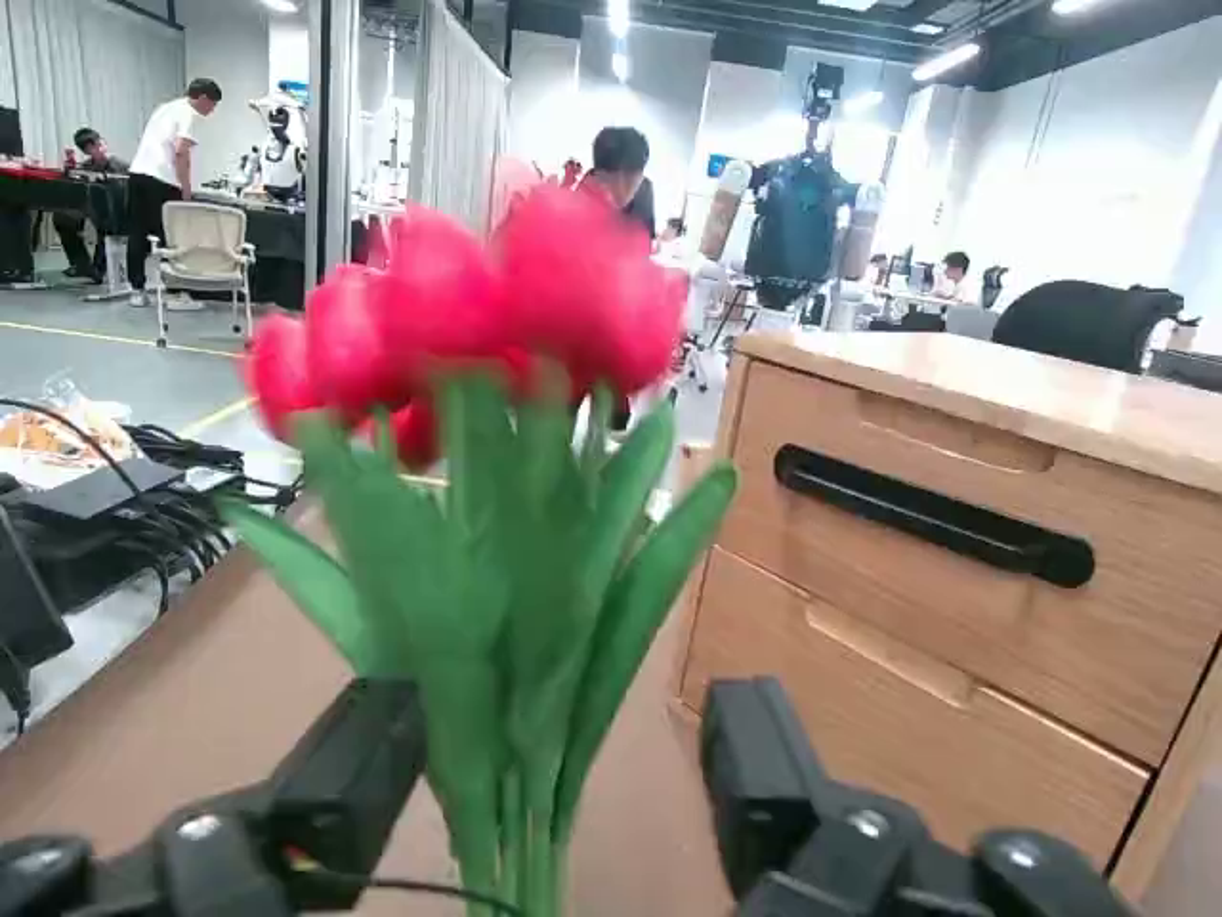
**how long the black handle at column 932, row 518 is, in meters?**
0.203 meters

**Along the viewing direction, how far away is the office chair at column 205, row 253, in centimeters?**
466.2 centimeters

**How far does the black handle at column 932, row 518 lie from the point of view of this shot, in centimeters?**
43.5 centimeters

